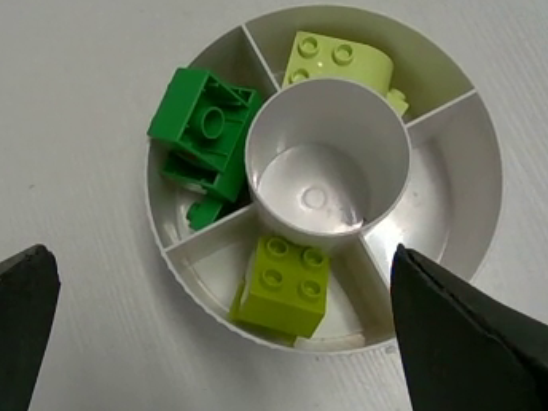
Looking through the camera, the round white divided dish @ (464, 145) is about 28.9cm away.
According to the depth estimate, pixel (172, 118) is 24.7cm from the camera.
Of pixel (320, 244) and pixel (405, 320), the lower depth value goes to pixel (405, 320).
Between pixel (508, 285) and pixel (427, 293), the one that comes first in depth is pixel (427, 293).
